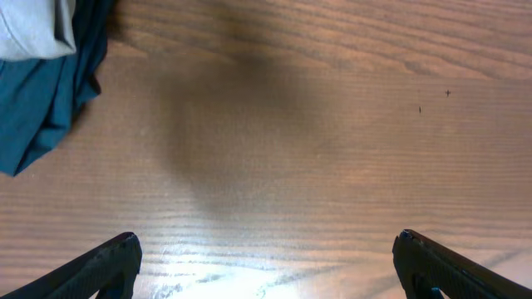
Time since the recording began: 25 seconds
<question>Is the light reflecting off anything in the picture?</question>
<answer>Yes, there is a bright, pale glare on the surface near the bottom of the picture.</answer>
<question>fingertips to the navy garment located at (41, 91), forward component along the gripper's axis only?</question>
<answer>The navy garment located at (41, 91): 10 centimetres.</answer>
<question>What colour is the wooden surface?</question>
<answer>The wooden surface is brown.</answer>
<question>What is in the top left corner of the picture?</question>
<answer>There is some folded fabric, one piece dark blue and one piece pale, in the top left corner.</answer>
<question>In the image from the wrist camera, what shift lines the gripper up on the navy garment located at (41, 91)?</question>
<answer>The offset is 15 centimetres left and 3 centimetres up.</answer>
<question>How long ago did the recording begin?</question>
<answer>25 seconds ago</answer>
